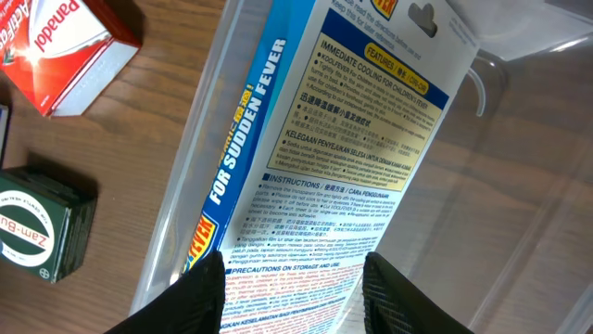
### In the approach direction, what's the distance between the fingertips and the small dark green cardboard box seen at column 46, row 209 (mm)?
97 mm

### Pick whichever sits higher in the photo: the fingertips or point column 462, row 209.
point column 462, row 209

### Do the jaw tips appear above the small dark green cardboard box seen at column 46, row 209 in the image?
no

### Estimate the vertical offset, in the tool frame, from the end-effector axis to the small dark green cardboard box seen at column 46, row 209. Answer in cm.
down: 3.9 cm

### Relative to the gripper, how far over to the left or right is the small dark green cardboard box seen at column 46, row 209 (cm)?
left: 16.6 cm

